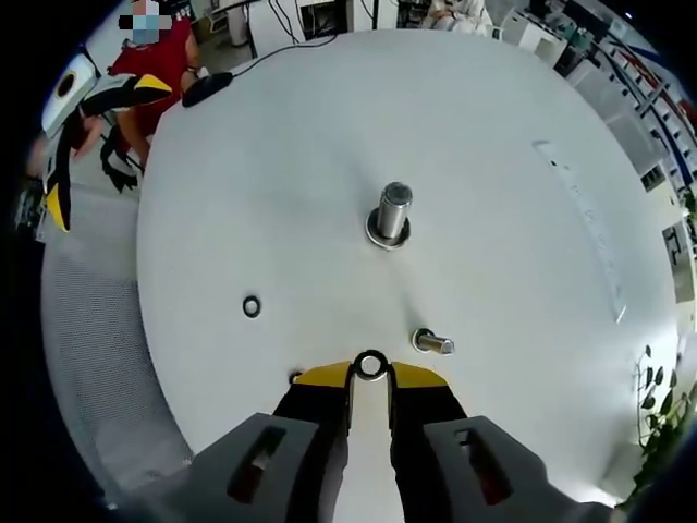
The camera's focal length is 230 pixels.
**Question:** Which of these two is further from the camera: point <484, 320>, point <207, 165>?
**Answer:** point <207, 165>

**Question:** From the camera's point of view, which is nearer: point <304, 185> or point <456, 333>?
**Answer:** point <456, 333>

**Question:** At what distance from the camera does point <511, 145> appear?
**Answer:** 0.230 meters

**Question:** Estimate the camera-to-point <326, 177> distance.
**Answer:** 0.216 meters

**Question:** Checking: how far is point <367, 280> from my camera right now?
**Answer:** 0.191 meters

